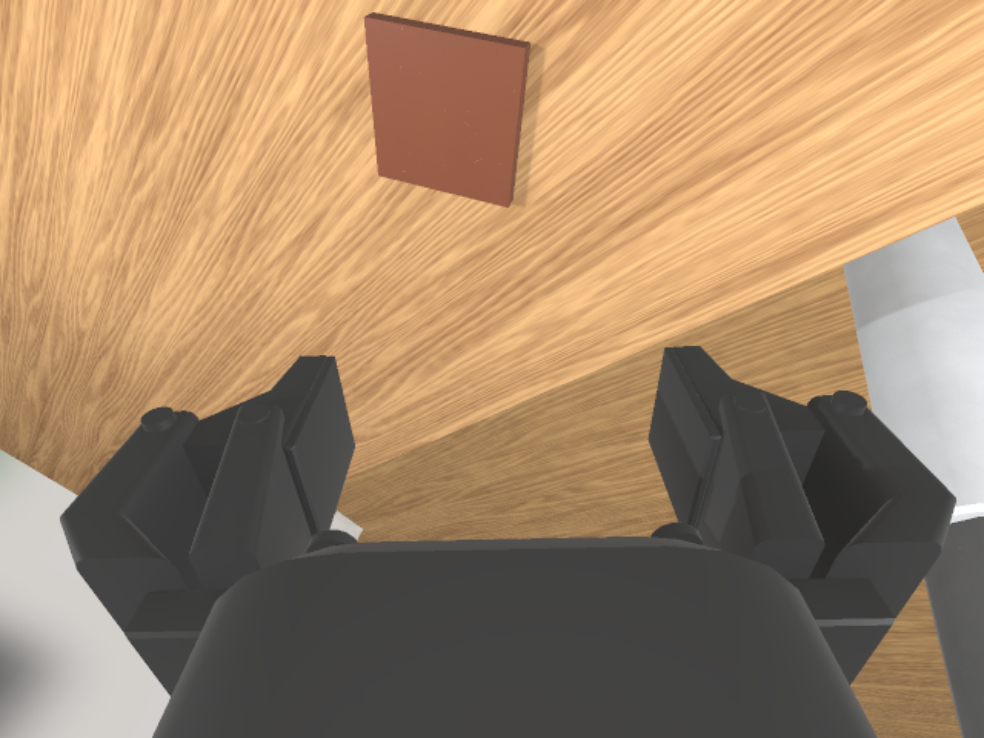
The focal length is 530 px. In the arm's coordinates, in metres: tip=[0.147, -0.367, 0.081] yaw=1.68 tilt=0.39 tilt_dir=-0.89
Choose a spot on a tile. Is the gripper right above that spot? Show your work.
Tile: at (446, 106)
Going straight down, the gripper lands at: (626, 105)
Offset right in the image ~ -0.076 m
Offset up in the image ~ -0.005 m
Image right, in the arm's axes = (cos(yaw), sin(yaw)) = (cos(1.68), sin(1.68)) = (-0.109, 0.994)
Image up, in the arm's axes = (-sin(yaw), cos(yaw)) = (-0.994, -0.109)
Move = offset right * image right + offset up * image up = -0.076 * (-0.109, 0.994) + (-0.005) * (-0.994, -0.109) = (0.013, -0.075) m
Goal = tip + move = (0.147, -0.367) + (0.013, -0.075) = (0.160, -0.442) m
Distance to move = sqrt(0.013**2 + (-0.075)**2) = 0.076 m
Lined up (within 0.02 m)? 0.076 >= 0.02, so no
